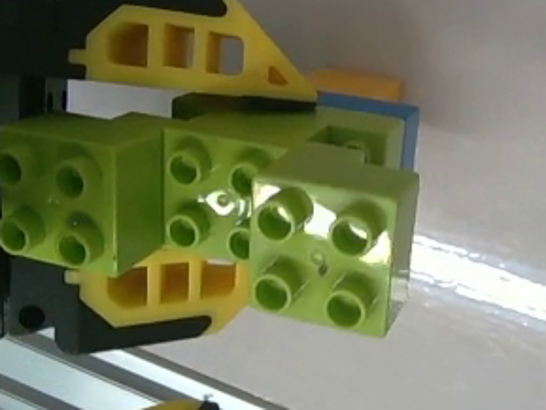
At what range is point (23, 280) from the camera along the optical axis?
0.196m

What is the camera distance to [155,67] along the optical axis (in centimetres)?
19.0

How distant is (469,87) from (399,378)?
0.120m

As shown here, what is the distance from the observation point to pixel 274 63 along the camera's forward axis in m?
0.200

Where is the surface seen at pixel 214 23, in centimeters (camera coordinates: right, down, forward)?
(-1.4, -4.6, 19.1)

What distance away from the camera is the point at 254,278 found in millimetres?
164

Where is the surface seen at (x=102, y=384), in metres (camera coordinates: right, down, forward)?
(-0.076, 0.082, 0.359)

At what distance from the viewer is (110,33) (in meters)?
0.185

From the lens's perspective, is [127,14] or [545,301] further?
[545,301]

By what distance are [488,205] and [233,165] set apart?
123 mm

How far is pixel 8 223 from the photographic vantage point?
0.182 metres

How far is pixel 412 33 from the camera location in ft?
0.849

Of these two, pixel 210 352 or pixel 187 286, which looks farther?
pixel 210 352

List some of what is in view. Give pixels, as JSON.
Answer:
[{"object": "blue brick", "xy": [409, 138]}]

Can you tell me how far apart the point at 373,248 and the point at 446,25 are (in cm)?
13.2

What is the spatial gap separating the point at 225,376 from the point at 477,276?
0.399 ft

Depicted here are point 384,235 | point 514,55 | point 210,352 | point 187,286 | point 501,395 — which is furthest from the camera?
point 210,352

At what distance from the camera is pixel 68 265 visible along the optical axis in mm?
180
